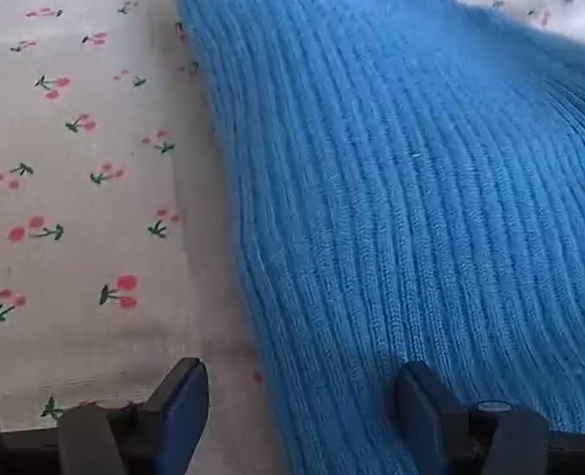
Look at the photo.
(1) How far away from the viewer does point x=221, y=274 sit in cm?
Solution: roughly 19.7 centimetres
(2) i need the depth for point x=237, y=241
Measure in cm.
Solution: roughly 18.1 centimetres
(3) Which would the camera see as farther away: point x=326, y=226 or point x=298, y=37?
Solution: point x=298, y=37
(4) Need depth of point x=99, y=436 from the camera. Measure in cm.
Solution: roughly 8.8 centimetres
(5) I'm wondering how far point x=520, y=328 is from point x=99, y=436. Measure in cm.
Solution: roughly 11.8 centimetres
(6) Which has the larger distance to the camera, point x=520, y=328 or point x=329, y=111?
Solution: point x=329, y=111
